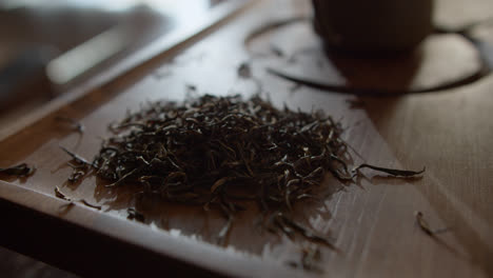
**Question:** Range to the pile of dried tea leaves?
a: 0.256 metres b: 0.124 metres c: 0.087 metres d: 0.179 metres
**Answer:** d

**Question:** Can you measure the dried tea leaf at (392,171) to the pile of dried tea leaves at (225,158)?
a: 0.057 metres b: 0.039 metres
**Answer:** a

**Question:** Can you tell how far the dried tea leaf at (392,171) is from the camera?
a: 0.179 metres b: 0.373 metres c: 0.086 metres d: 0.779 metres
**Answer:** a

**Question:** What's the distance to the point at (402,125) from the camera position?
a: 0.356 metres b: 0.208 metres
**Answer:** b

**Question:** Tell me the distance between the camera and the point at (254,155).
a: 0.181 metres b: 0.322 metres
**Answer:** a

